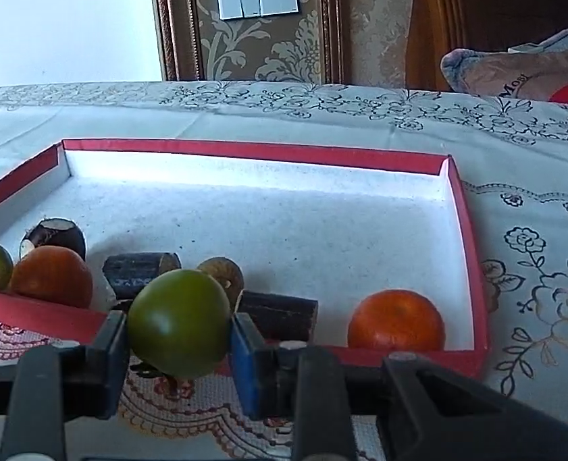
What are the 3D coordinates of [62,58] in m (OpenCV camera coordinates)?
(-0.432, -0.345, 0.888)

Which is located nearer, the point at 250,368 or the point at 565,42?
the point at 250,368

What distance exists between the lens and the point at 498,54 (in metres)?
1.090

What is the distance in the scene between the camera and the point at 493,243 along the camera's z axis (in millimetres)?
314

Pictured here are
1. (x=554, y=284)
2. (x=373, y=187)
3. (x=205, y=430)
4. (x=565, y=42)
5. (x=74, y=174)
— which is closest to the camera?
(x=205, y=430)

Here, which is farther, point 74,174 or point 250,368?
point 74,174

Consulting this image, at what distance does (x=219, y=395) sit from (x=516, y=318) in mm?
161

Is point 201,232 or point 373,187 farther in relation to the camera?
point 373,187

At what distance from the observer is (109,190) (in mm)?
385

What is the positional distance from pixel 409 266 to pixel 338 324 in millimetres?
66

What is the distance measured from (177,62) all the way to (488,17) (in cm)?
82.0

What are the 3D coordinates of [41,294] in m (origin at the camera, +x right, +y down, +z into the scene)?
(-0.118, 0.033, 0.226)

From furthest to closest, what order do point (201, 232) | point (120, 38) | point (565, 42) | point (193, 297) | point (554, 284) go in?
point (565, 42), point (120, 38), point (201, 232), point (554, 284), point (193, 297)

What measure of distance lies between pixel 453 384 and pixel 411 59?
125.6 cm

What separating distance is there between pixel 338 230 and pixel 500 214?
0.126 metres

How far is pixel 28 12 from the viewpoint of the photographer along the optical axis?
0.815 m

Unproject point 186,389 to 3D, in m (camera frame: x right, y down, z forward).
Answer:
(-0.042, 0.072, 0.218)

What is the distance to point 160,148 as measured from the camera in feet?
1.261

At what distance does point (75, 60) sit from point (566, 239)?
3.008 ft

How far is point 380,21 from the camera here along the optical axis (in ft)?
3.834

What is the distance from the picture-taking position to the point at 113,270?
0.786ft

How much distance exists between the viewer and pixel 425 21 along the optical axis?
1.131m

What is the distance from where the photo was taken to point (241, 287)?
0.855 ft
